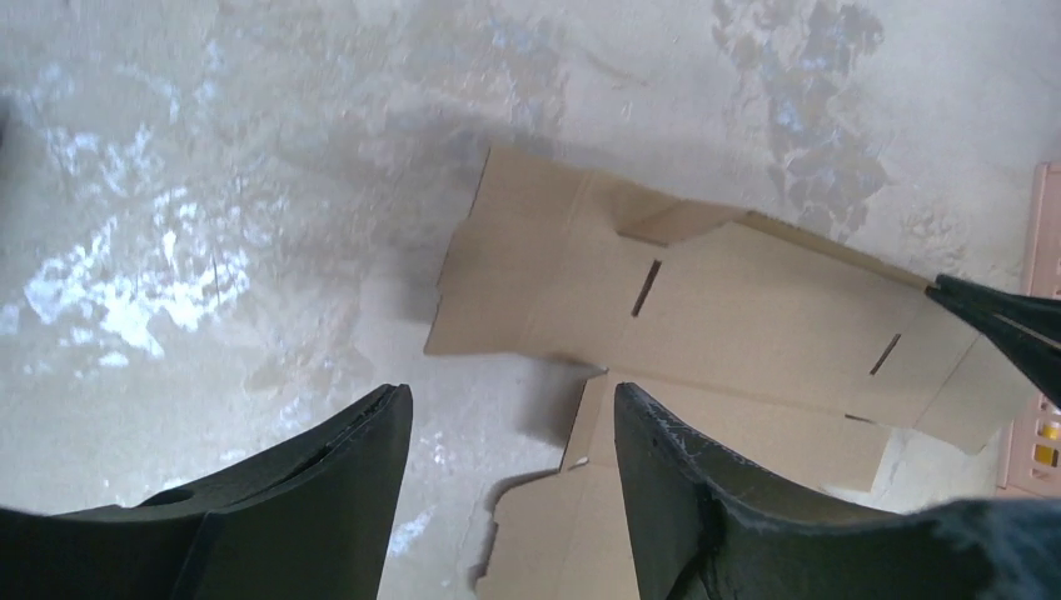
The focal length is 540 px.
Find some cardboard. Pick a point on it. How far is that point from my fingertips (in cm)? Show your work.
Where the fingertips would meet: at (510, 396), depth ~ 14.8 cm
Cardboard: at (606, 274), depth ~ 26.0 cm
Ahead = object depth - fingertip depth = 26.0 - 14.8 = 11.2 cm
Right of the fingertips ~ 4.0 cm
Down from the fingertips ~ -4.0 cm
Total distance = sqrt(ahead**2 + right**2 + down**2) = sqrt(11.2**2 + 4.0**2 + (-4.0)**2) = 12.5 cm
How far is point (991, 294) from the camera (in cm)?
22.5
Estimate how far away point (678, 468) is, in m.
0.086
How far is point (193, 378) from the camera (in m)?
0.204
